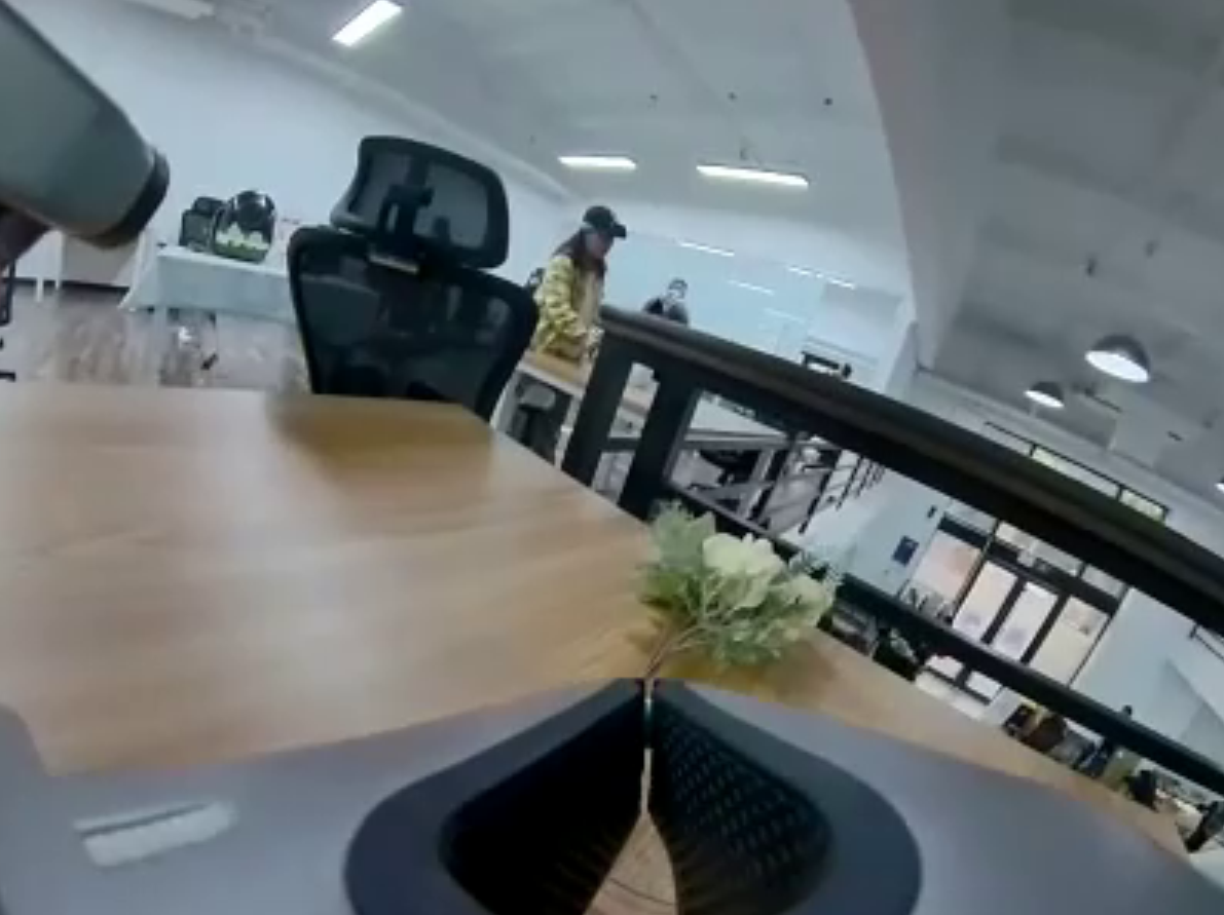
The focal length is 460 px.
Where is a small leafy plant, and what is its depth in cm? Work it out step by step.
Pixel: (729, 589)
Opposite edges: (639, 593), (814, 578)
Apparent span = √((814 − 639)² + (593 − 578)²) = 176 px
True span ≈ 16.4 cm
Distance from the camera = focal length × true span ÷ apparent span = 460 × 16.4 ÷ 176 = 42.9 cm
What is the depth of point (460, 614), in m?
0.329
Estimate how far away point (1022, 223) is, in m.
3.659
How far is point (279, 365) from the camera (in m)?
3.093
